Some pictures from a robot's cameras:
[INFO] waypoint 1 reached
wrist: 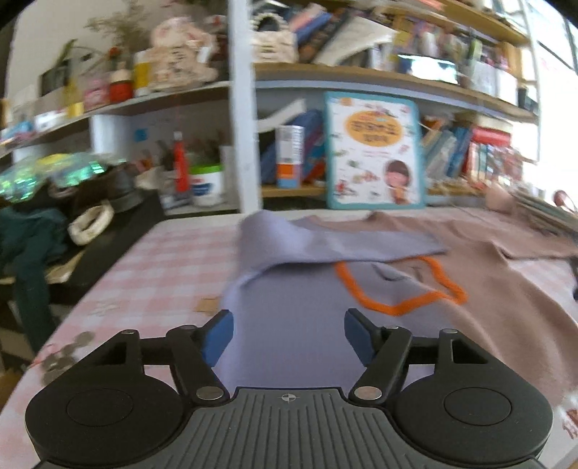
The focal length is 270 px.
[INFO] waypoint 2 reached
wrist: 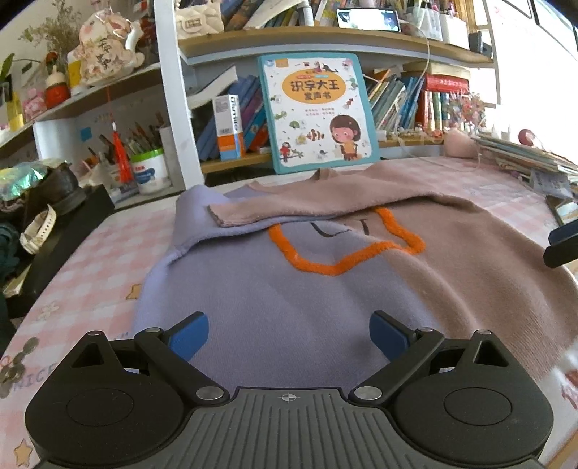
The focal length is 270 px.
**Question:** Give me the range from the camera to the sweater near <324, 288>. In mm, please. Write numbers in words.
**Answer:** One hundred ninety-nine millimetres

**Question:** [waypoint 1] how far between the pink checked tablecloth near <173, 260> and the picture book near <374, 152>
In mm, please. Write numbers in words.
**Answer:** Four hundred eighty-three millimetres

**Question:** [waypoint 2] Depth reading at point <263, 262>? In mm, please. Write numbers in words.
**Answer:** Two hundred forty-one millimetres

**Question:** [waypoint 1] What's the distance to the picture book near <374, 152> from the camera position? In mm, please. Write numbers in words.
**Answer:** Five hundred seventy-seven millimetres

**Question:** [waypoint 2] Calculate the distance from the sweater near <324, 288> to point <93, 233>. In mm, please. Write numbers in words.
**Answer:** Four hundred fifty-three millimetres

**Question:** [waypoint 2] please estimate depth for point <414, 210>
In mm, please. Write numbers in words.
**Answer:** Three hundred four millimetres

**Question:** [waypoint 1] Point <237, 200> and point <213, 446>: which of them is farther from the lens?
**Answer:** Point <237, 200>

